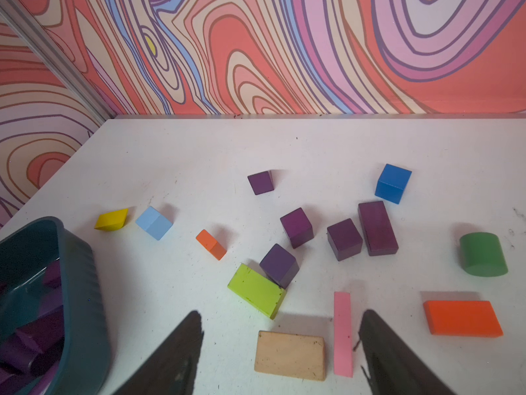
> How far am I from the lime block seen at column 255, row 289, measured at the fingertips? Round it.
0.16 meters
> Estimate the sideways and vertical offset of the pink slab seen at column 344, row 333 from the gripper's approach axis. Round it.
0.06 meters right, 0.10 meters down
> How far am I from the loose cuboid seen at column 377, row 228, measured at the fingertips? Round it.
0.19 meters
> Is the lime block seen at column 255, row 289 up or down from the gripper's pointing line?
down
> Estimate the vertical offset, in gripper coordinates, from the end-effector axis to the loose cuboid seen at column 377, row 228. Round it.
0.06 meters down
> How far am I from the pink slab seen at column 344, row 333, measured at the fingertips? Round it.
0.13 meters
